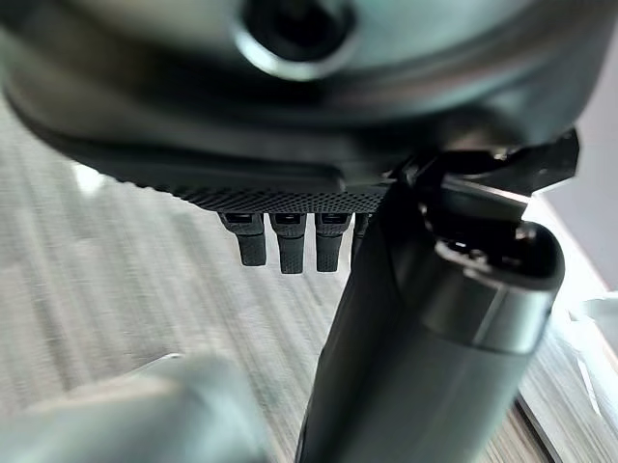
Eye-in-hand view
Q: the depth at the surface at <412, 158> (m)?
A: It's roughly 0.060 m from the lens.
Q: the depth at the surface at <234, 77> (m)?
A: It's roughly 0.047 m from the lens.
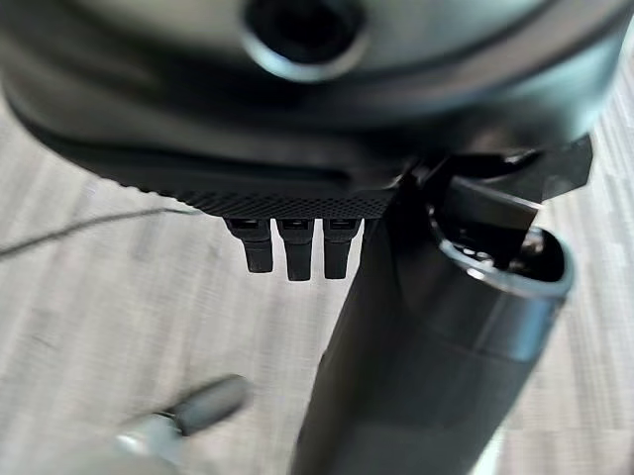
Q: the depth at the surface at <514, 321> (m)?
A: It's roughly 0.061 m from the lens.
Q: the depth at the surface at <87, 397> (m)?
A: It's roughly 0.527 m from the lens.
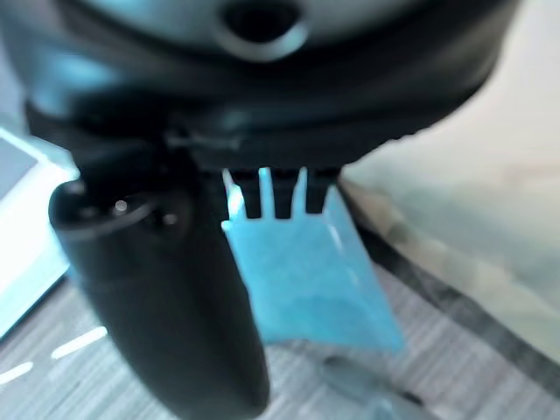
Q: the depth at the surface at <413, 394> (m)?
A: It's roughly 0.468 m from the lens.
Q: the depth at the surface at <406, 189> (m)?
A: It's roughly 0.304 m from the lens.
